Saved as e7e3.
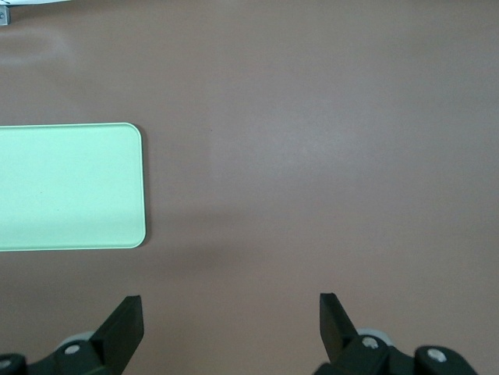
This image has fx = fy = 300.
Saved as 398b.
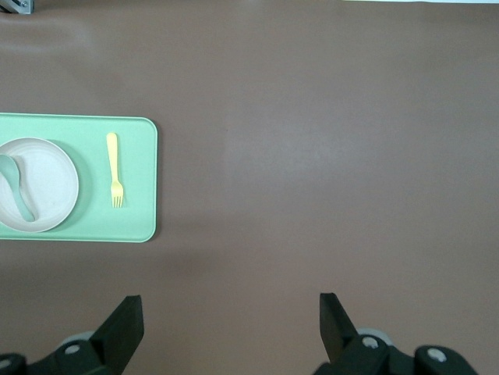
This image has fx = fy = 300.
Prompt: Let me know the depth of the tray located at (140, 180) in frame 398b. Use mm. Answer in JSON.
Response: {"answer_mm": 643}

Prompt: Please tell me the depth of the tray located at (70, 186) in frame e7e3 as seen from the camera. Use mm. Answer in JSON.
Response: {"answer_mm": 640}

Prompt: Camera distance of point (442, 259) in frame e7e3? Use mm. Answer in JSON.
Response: {"answer_mm": 646}

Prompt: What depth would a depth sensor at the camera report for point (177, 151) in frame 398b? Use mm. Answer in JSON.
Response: {"answer_mm": 645}

